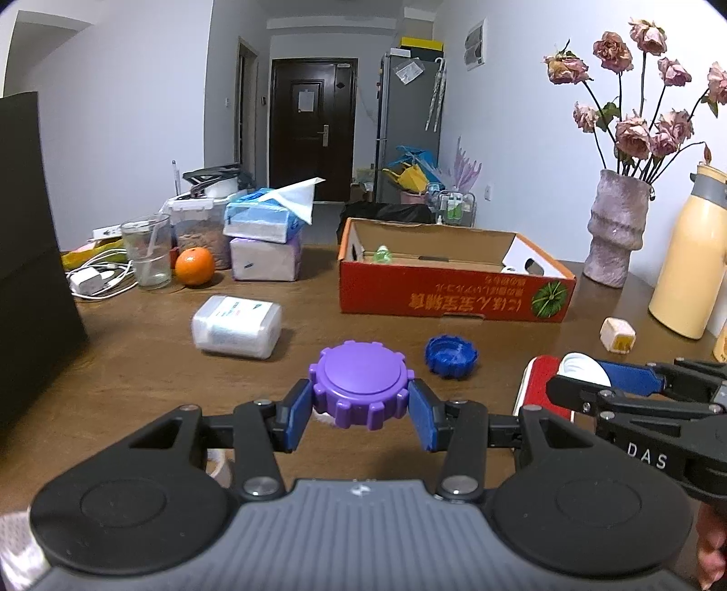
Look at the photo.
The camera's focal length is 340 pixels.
the surface at (183, 152) distance from viewpoint: 228 centimeters
the purple cap at (361, 384)–the tabletop at (136, 364) distance: 30 centimeters
estimated depth of the surface at (386, 361): 16 centimeters
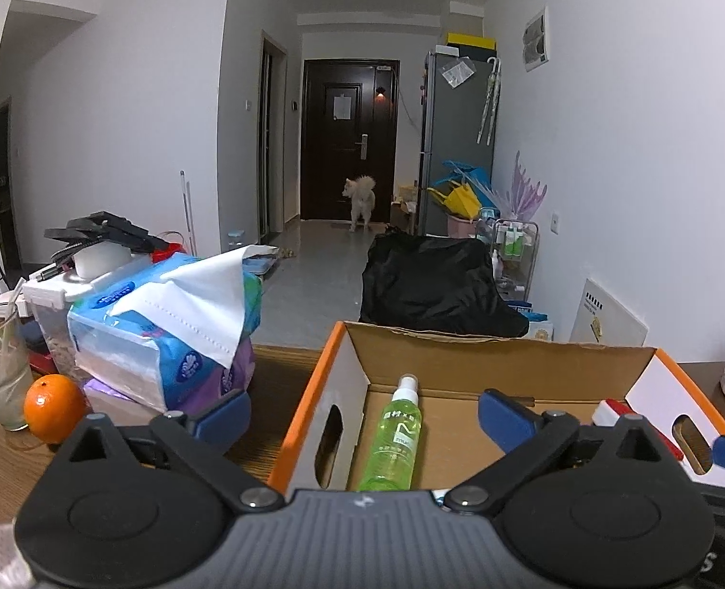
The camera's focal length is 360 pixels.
the orange-edged cardboard box at (314, 382) distance from viewpoint: 22 centimeters
the surface at (71, 245)–the green spray bottle at (395, 435) distance: 31 centimeters
estimated depth of the green spray bottle at (395, 435): 24 centimeters
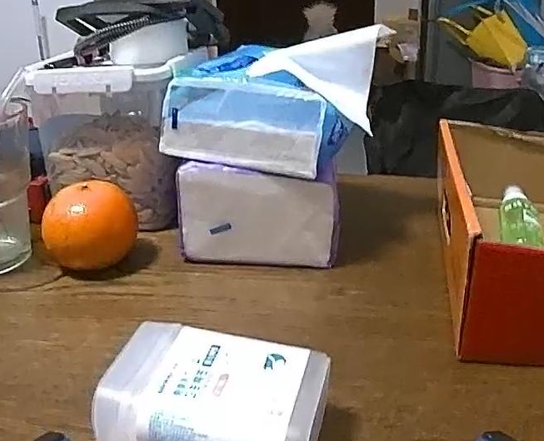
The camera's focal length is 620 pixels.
the white plastic box at (212, 411) distance from viewpoint: 22 centimeters
the nut container at (104, 138)–the white plastic box at (212, 411) distance: 27 centimeters
estimated depth of the surface at (107, 361): 31 centimeters
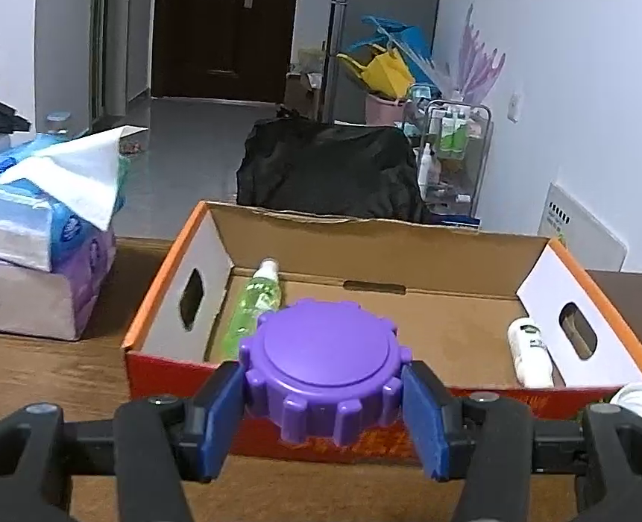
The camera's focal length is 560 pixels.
the surface at (541, 391) distance from viewpoint: 29 centimeters
the purple cap at (323, 370)–the surface at (576, 55) distance: 150 centimeters
estimated depth of the surface at (576, 55): 134 centimeters
